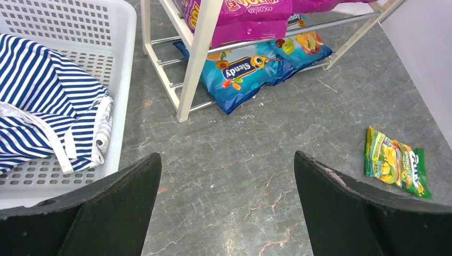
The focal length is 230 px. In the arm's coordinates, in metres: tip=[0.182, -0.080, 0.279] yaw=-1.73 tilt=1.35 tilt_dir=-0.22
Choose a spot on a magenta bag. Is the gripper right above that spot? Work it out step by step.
Magenta bag: pixel (251, 18)
Where the gripper would land: (182, 210)
Gap right in the picture: about 0.044 m
Gap up in the picture: about 0.203 m
Picture right, in the arm's axes = (cos(yaw), sin(yaw)) = (cos(-1.73), sin(-1.73)) = (-0.159, -0.987)
Picture up, in the arm's axes = (-sin(yaw), cos(yaw)) = (0.987, -0.159)
Move = gap right * picture right + gap up * picture up = 0.044 * (-0.159, -0.987) + 0.203 * (0.987, -0.159) = (0.193, -0.076) m
Target = tip + move = (0.182, -0.080) + (0.193, -0.076) = (0.375, -0.156) m
Distance to move = sqrt(0.193^2 + (-0.076)^2) = 0.207 m
Lined up (within 0.02 m)? 0.207 >= 0.02, so no
